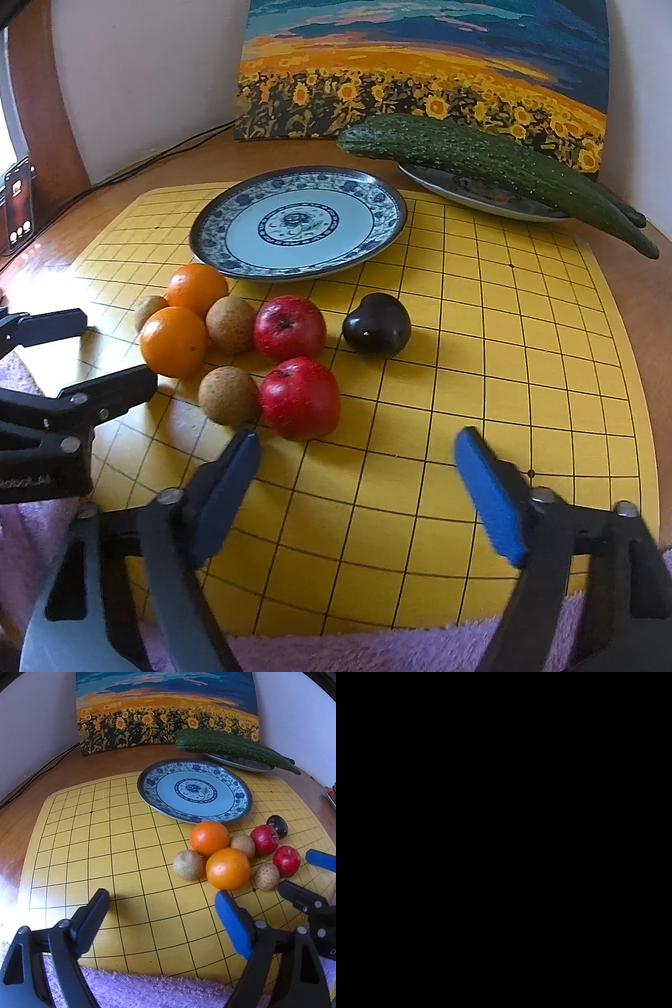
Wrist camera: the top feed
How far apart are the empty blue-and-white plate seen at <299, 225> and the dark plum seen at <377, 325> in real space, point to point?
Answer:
It's about 0.114 m.
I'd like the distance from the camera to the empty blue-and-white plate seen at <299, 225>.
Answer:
Somewhere near 0.208 m.
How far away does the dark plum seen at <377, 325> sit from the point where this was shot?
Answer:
Estimated at 0.129 m.
